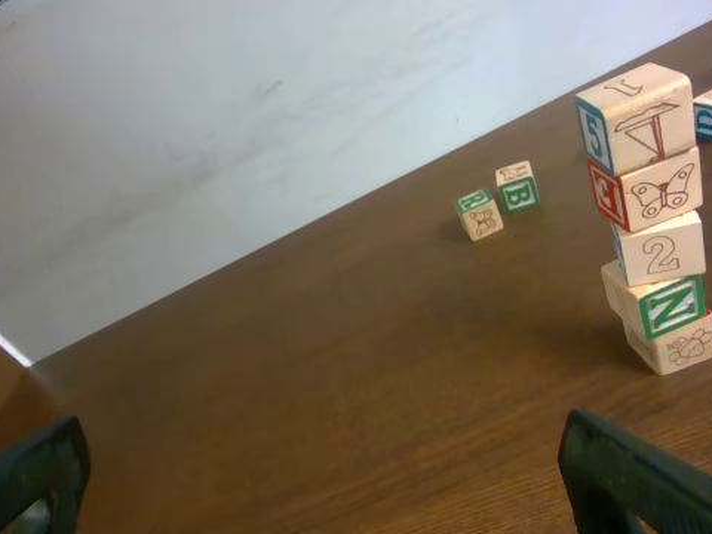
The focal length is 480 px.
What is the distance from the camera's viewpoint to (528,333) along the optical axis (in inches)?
12.77

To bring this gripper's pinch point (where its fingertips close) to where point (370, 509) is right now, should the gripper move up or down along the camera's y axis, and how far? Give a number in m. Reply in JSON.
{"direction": "down", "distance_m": 0.103}

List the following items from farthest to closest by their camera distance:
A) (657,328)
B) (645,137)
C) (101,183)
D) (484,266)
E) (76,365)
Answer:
(76,365) → (101,183) → (484,266) → (657,328) → (645,137)

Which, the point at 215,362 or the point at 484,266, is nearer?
the point at 484,266

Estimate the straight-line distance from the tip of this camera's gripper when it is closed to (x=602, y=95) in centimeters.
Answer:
18.3

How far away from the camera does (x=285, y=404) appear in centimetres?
37.5

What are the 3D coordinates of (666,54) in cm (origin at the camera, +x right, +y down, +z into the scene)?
(34.6, -23.8, 55.6)

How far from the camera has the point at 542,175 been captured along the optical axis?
0.47 m

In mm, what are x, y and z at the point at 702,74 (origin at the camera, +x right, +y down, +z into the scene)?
(335, -186, 484)

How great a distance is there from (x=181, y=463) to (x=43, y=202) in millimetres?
403

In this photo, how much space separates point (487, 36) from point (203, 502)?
538 mm

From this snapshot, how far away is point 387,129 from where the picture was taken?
584 millimetres

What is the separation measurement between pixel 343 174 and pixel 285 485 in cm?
39.3

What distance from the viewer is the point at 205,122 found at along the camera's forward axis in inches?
21.76

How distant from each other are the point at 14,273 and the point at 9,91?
244 millimetres

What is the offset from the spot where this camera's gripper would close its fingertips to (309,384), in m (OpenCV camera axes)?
(-0.031, 0.059, 0.285)

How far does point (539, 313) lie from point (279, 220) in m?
0.38

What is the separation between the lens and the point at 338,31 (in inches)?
20.63

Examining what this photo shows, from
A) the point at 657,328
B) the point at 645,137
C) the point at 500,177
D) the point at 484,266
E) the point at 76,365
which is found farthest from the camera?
the point at 76,365

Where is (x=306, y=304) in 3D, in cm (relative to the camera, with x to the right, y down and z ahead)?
(-5.0, 3.8, 47.7)

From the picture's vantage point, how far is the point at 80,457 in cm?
9.0

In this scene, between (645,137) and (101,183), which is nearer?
(645,137)

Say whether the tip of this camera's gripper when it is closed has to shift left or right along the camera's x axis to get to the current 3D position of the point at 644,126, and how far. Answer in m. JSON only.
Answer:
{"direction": "right", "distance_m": 0.118}

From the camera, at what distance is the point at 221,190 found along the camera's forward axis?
0.59 metres

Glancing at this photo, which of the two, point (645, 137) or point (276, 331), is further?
point (276, 331)

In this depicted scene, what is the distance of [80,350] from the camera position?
2.113 ft
